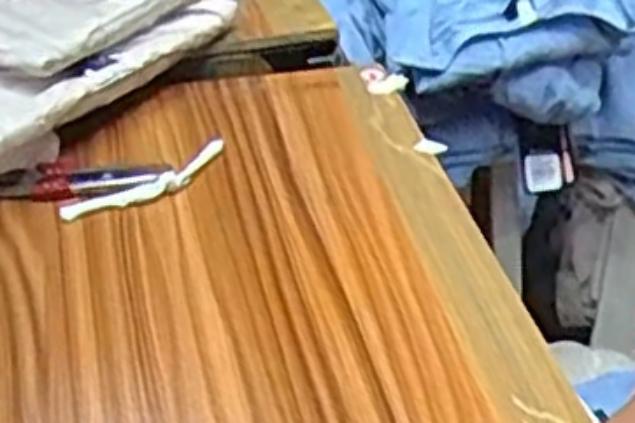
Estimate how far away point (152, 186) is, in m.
0.520
